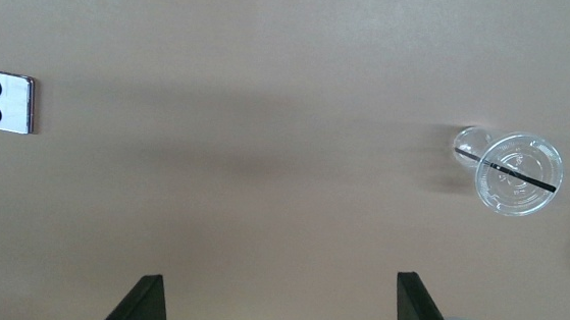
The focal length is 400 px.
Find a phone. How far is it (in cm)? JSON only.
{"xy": [6, 93], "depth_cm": 57.4}
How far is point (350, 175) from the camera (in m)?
0.60
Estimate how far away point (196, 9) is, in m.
0.56
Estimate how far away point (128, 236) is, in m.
0.63
